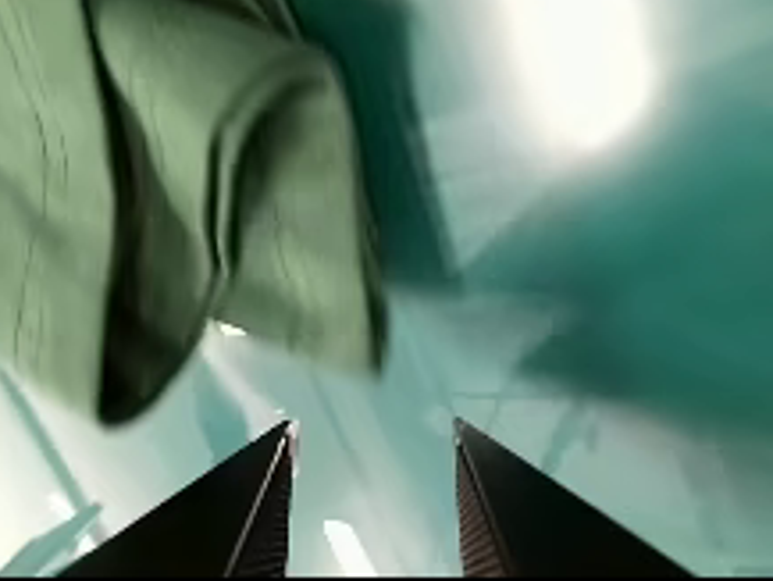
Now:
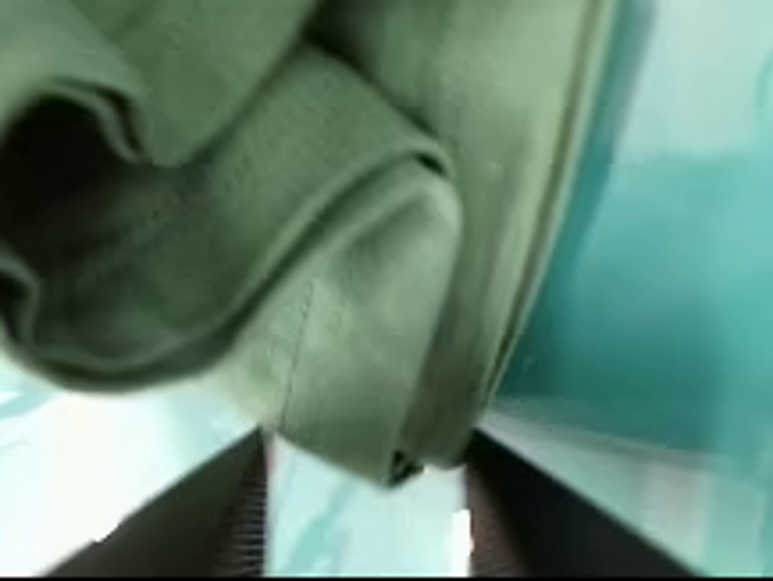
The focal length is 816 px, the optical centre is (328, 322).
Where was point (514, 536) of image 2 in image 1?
on the gripper
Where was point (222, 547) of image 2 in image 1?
on the gripper
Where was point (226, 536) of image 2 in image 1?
on the gripper
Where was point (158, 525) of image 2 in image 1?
on the gripper
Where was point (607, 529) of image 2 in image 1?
on the gripper
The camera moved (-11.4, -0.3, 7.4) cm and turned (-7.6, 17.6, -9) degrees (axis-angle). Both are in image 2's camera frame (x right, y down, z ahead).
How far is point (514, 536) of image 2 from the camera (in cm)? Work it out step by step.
Same point in image 1: it moves with the camera, so can't triangulate
Depth by eye ≈ 14.9 cm
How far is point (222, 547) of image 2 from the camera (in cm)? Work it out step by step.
Same point in image 1: it moves with the camera, so can't triangulate
Depth by eye ≈ 14.9 cm
